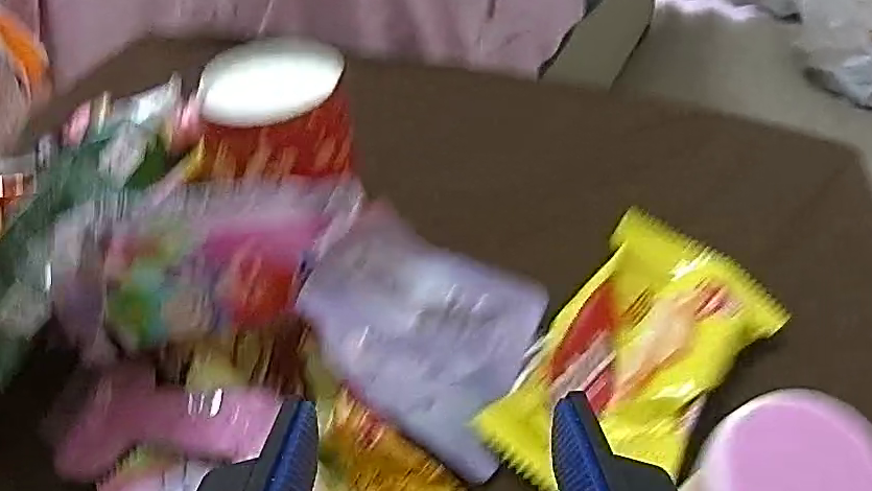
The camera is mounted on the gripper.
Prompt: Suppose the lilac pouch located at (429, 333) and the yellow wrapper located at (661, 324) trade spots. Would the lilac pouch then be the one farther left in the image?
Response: No

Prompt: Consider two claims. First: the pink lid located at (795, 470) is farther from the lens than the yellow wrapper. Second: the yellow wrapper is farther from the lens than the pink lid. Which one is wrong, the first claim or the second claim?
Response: The first claim

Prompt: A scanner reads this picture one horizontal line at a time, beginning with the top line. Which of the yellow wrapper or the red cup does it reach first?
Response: The red cup

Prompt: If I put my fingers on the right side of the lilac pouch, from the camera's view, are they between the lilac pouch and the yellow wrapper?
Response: Yes

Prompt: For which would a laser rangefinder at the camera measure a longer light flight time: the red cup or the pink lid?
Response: The red cup

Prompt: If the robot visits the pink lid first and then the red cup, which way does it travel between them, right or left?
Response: Left

